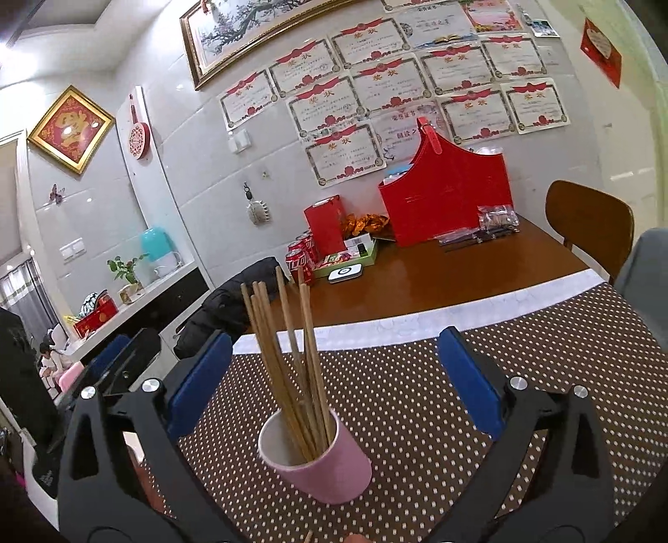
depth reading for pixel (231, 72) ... 87.9 centimetres
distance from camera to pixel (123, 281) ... 102.6 centimetres
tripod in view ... No
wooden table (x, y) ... (439, 271)
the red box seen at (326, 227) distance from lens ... 90.2 centimetres
